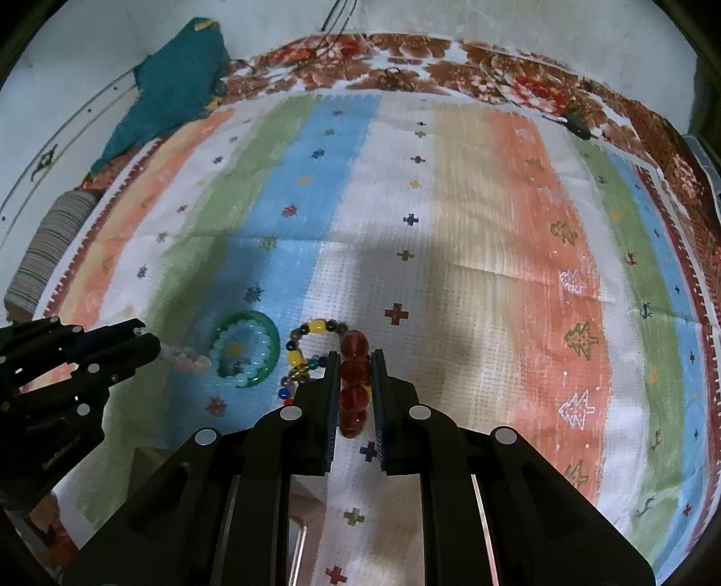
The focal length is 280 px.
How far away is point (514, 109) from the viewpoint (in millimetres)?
403

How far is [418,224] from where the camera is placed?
280mm

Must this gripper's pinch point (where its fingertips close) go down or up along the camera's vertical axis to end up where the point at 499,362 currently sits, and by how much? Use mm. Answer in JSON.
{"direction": "down", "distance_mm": 20}

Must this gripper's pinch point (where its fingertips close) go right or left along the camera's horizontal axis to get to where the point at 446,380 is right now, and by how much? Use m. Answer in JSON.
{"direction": "right", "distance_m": 0.068}

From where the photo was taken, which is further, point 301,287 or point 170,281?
point 170,281

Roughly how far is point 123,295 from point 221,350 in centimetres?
20.2

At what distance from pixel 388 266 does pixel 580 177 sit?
1.213 feet

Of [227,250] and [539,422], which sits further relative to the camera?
[227,250]

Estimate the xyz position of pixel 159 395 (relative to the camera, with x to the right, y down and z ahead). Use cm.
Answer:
(-20.1, 10.1, 21.2)

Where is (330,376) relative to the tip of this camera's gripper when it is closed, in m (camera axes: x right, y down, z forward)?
(-0.012, -0.007, -0.033)

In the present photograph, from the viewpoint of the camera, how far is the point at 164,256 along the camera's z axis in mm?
297

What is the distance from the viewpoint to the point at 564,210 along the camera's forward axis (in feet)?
0.913

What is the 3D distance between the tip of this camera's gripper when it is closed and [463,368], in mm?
119

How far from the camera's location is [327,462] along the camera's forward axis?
6.8 cm

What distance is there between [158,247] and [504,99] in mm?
690

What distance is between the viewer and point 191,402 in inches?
8.36

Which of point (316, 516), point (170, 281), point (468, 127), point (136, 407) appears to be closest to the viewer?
point (316, 516)

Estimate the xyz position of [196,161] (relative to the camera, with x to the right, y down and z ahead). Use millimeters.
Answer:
(-298, -243, 400)

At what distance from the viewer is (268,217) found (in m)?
0.309

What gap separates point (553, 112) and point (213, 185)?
69.3 centimetres

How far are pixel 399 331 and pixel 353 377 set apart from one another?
0.114m

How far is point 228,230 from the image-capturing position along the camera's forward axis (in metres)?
0.306

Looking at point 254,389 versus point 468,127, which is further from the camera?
point 468,127

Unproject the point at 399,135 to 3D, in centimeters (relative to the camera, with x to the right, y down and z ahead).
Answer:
(6.0, -23.8, 36.4)

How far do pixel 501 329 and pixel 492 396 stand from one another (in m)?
0.059

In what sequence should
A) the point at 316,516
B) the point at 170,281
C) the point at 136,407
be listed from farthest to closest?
the point at 170,281
the point at 136,407
the point at 316,516

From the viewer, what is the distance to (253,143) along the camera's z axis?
15.66 inches
